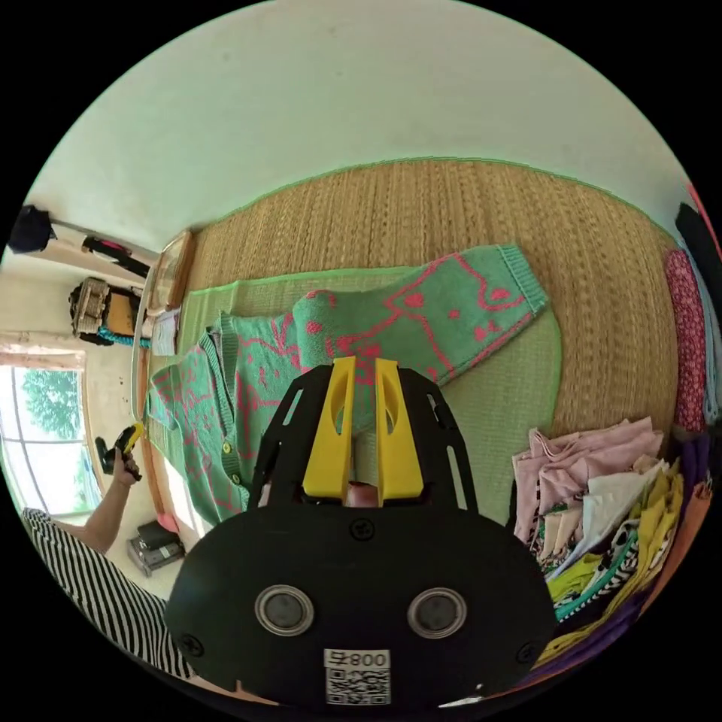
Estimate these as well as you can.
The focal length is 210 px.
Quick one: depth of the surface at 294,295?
Roughly 44.1 cm from the viewpoint.
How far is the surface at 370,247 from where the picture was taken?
38.7 cm, roughly.
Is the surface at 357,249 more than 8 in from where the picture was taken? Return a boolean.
true
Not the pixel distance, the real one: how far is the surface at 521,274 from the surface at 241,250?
About 72.3 cm apart.
